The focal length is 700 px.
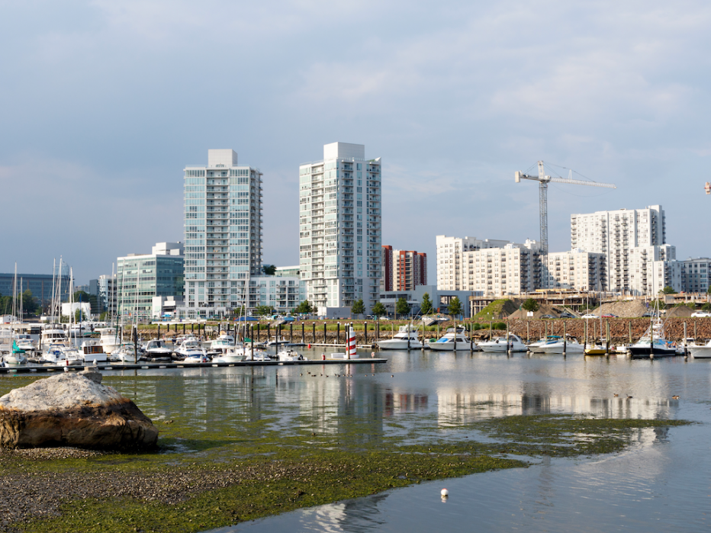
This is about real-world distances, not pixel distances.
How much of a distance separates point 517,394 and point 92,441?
109ft

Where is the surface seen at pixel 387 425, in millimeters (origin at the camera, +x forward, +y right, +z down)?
(33313, 1535, 7522)

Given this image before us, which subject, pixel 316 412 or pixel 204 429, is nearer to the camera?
pixel 204 429

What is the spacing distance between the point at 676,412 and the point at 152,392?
3377 cm

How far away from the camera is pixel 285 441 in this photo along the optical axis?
28.0 meters

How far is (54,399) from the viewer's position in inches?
925

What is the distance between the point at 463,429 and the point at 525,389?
24.1 meters

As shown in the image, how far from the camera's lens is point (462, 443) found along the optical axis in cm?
2755

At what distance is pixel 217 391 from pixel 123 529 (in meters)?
35.9

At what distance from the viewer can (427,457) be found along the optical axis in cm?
2453

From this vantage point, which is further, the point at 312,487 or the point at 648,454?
the point at 648,454

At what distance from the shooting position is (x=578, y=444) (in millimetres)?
27368

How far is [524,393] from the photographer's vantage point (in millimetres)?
50137

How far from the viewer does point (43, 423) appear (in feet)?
76.0

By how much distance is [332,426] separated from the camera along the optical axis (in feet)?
107

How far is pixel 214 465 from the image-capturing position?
2209cm

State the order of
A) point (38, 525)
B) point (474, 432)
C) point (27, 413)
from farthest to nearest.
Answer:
point (474, 432) → point (27, 413) → point (38, 525)

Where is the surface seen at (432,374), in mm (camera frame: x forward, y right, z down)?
(71007, 7740, 10948)

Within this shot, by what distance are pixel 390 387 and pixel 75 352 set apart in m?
42.0

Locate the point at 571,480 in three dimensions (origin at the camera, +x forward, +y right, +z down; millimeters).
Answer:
(21350, 6541, 6510)

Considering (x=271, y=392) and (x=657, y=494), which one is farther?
(x=271, y=392)

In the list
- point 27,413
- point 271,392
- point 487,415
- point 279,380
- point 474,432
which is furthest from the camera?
point 279,380

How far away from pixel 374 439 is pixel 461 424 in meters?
6.36
